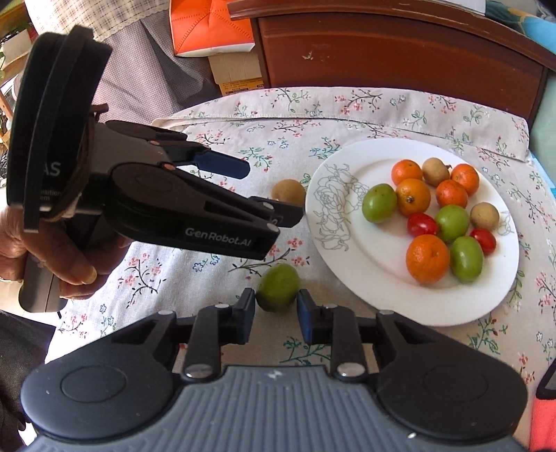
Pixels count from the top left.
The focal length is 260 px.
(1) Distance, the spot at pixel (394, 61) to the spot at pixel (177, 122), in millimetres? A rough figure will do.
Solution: 338 mm.
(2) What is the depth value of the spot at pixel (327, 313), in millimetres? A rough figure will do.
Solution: 99 mm.
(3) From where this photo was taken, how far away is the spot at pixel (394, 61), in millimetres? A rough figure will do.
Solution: 258 mm.
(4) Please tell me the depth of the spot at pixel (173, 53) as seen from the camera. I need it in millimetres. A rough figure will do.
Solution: 390 mm.
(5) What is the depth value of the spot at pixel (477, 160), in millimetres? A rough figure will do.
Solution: 243 mm.
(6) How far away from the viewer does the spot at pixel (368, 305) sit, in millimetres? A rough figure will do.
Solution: 168 mm.
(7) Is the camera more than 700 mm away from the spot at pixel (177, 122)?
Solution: No.
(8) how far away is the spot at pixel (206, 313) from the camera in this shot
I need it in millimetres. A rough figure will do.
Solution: 89 mm.
